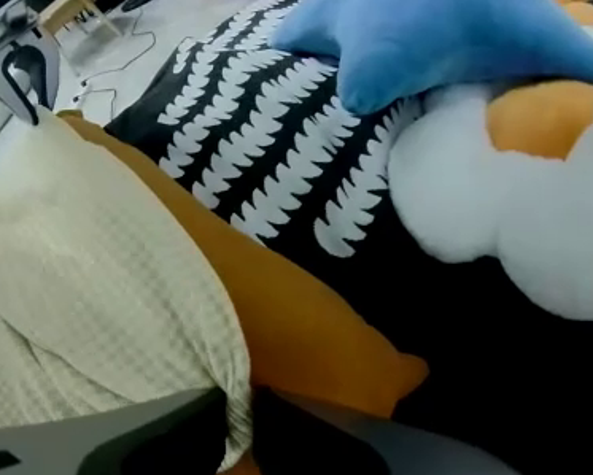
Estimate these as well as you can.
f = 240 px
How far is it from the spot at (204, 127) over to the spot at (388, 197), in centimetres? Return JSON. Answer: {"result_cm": 21}
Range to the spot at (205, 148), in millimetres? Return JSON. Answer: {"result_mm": 250}
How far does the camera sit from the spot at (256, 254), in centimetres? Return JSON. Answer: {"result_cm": 14}
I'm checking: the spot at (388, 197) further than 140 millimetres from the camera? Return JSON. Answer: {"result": true}
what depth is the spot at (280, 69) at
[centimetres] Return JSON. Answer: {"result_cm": 27}
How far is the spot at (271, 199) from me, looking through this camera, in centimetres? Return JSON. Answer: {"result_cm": 23}
